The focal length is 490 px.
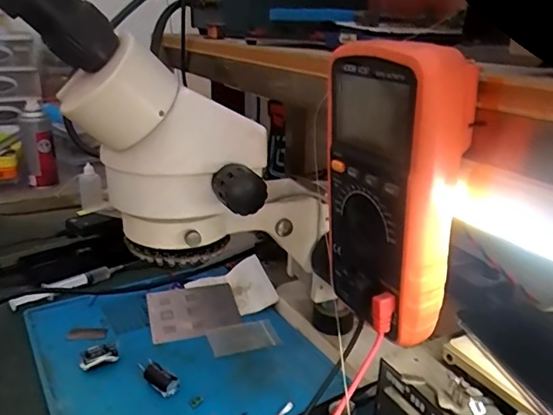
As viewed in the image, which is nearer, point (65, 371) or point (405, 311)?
point (405, 311)

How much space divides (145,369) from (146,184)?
0.205 metres

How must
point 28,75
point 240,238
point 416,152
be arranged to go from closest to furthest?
point 416,152, point 240,238, point 28,75

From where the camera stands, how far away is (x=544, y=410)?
0.953ft

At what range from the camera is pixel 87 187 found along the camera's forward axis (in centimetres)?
84.2

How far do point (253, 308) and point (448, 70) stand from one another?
0.398 metres

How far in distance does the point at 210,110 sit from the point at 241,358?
27.3 centimetres

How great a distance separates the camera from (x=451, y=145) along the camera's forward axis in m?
0.257

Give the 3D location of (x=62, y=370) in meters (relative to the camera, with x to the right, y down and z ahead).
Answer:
(-0.205, 0.156, 0.466)

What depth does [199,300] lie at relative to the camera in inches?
22.76

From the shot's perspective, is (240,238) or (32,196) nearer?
(240,238)

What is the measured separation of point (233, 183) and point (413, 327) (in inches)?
5.87

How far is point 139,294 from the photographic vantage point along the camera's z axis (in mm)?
589

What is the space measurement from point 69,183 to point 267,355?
1.716 feet

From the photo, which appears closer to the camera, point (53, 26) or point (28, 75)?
point (53, 26)

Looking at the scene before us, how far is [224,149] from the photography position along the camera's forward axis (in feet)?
1.133

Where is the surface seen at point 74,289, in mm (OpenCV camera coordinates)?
(-247, 101, 596)

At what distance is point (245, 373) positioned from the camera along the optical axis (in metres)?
0.472

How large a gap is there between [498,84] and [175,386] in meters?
0.361

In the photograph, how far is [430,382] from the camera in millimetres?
342

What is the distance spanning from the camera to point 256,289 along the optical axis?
586mm

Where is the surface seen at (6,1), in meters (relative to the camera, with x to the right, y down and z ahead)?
(-0.156, -0.119, 0.281)

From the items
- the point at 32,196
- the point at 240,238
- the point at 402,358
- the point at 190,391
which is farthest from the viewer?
the point at 32,196
